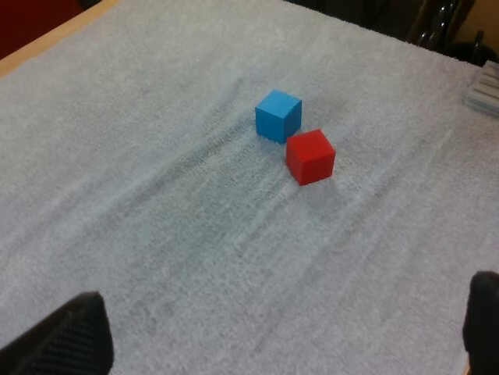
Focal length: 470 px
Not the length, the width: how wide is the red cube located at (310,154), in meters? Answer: 0.055 meters.
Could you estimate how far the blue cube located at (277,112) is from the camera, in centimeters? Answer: 52.4 centimeters.
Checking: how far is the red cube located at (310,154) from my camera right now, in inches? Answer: 19.1 inches.
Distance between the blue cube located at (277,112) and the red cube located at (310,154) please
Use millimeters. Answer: 71 millimeters.
